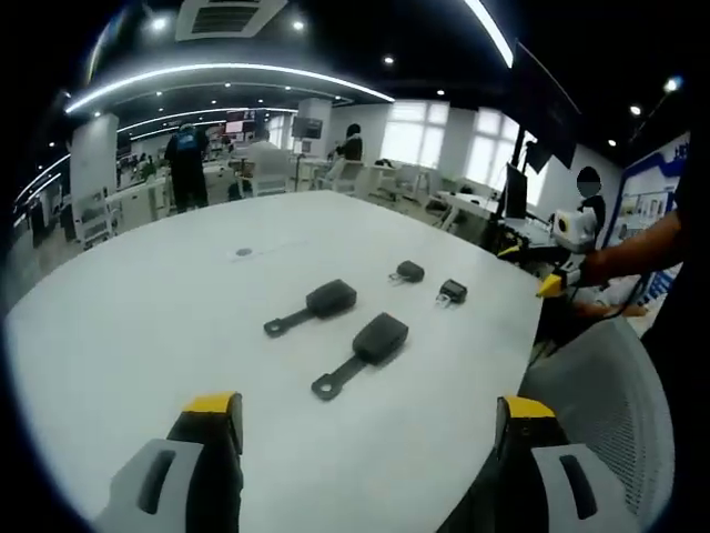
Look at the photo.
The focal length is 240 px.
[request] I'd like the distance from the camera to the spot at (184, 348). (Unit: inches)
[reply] approx. 9.9 in
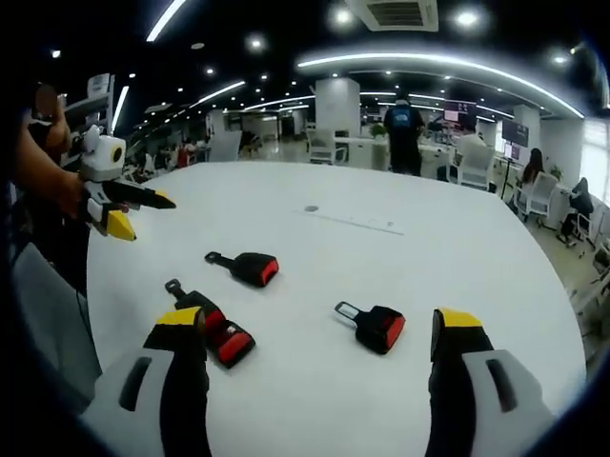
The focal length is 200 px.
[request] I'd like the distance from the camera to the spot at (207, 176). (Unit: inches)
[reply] approx. 41.3 in
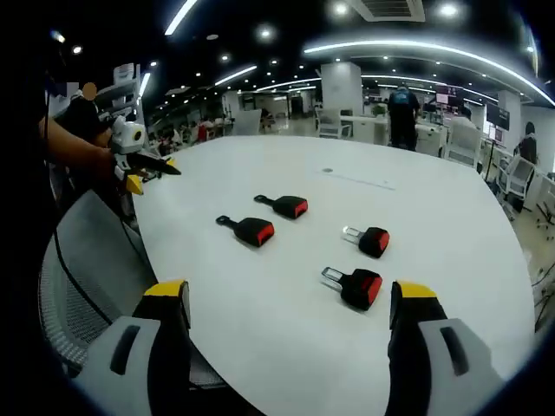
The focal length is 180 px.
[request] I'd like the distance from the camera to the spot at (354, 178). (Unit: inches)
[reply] approx. 22.8 in
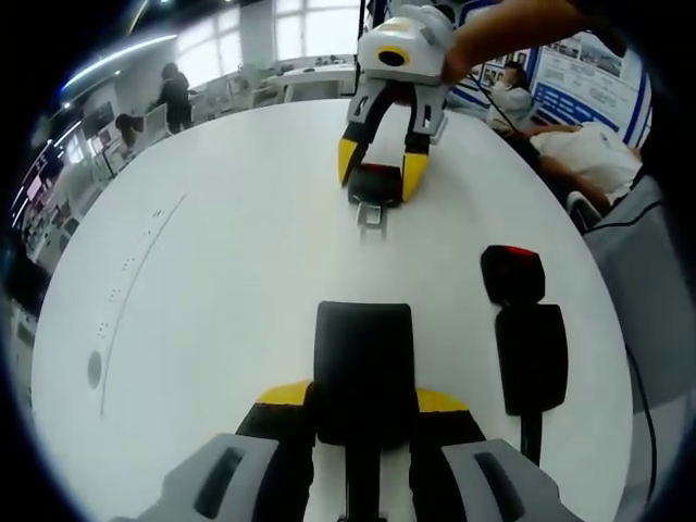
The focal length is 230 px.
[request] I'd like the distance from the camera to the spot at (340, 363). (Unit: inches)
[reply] approx. 4.1 in
